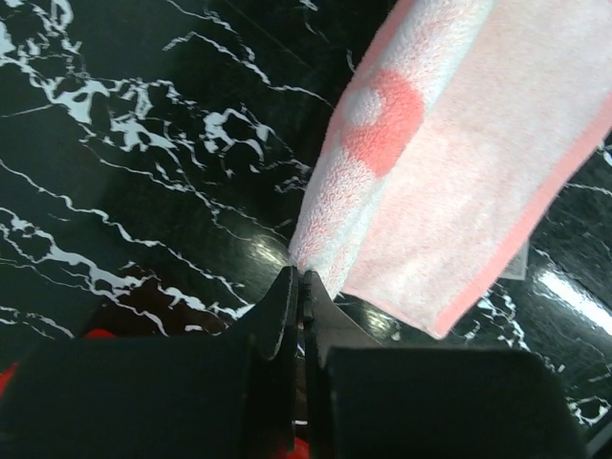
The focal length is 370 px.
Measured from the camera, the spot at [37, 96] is 9 in away.
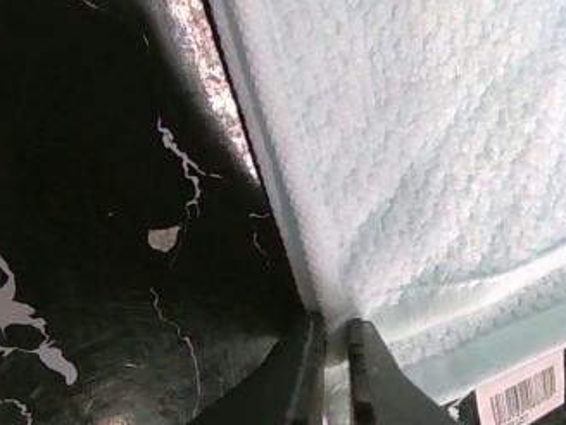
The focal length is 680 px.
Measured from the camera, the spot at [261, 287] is 6 in away.
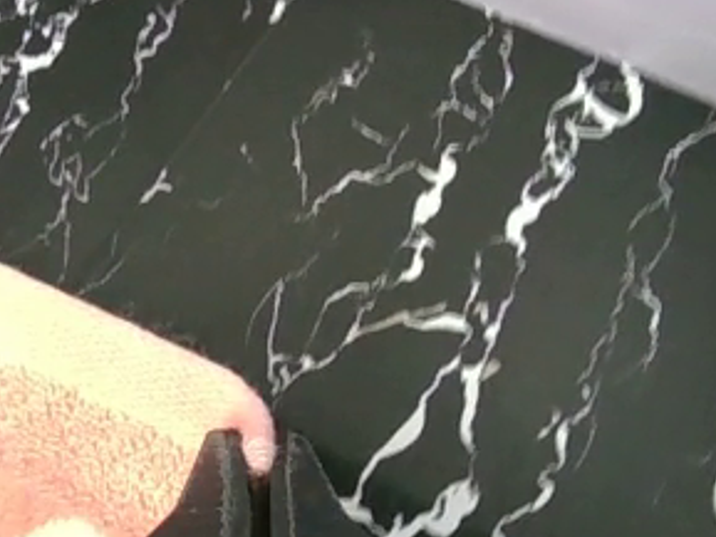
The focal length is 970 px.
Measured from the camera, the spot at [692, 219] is 14 in away.
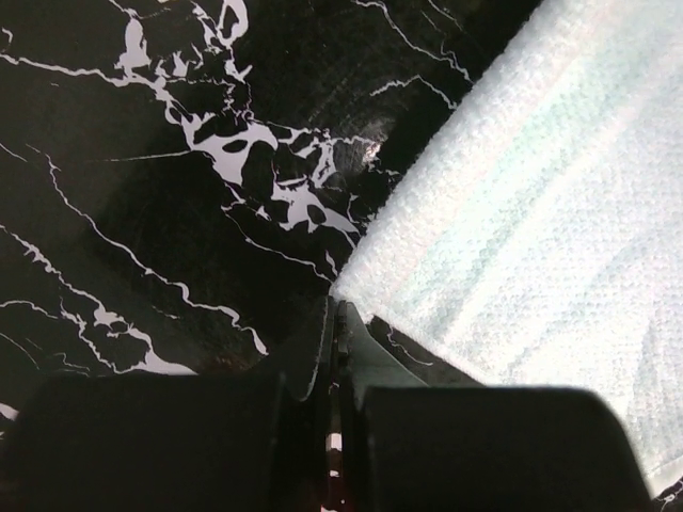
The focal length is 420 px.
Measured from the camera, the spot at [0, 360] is 7 in away.
